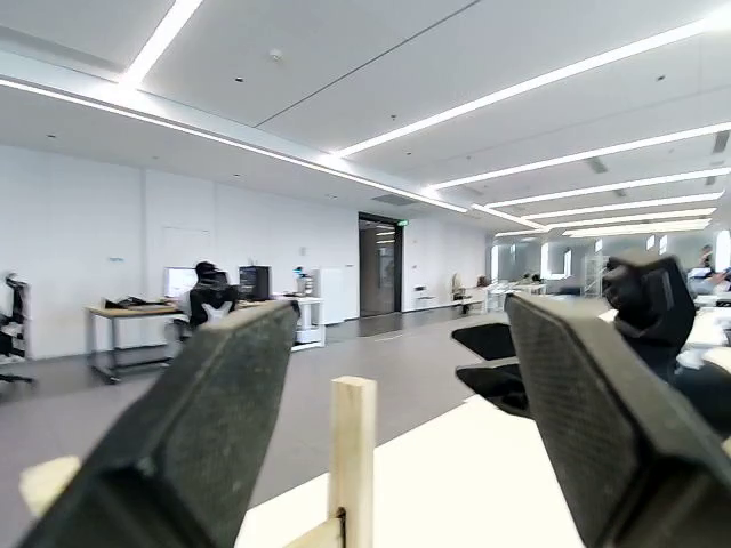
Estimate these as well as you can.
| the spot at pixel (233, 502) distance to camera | 6.7 centimetres |
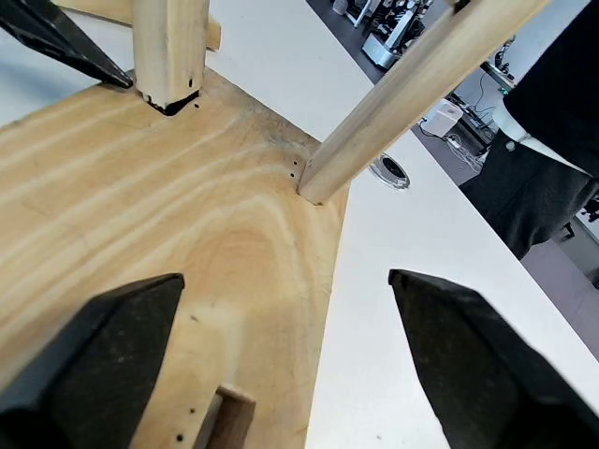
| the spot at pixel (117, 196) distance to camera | 11.4 centimetres |
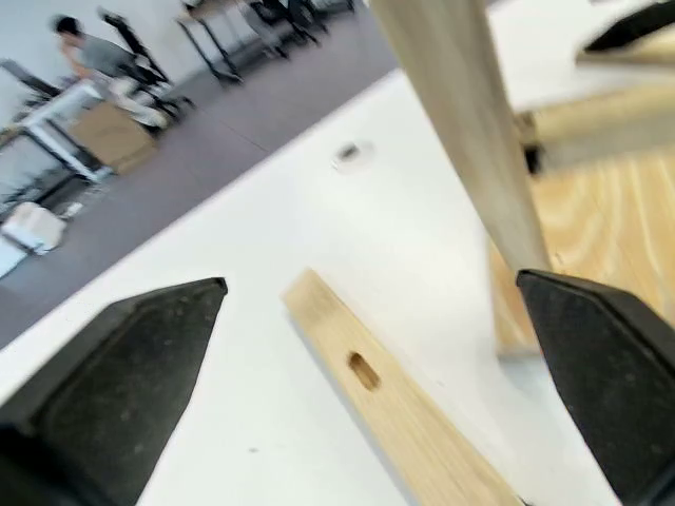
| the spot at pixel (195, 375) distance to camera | 8.3 centimetres |
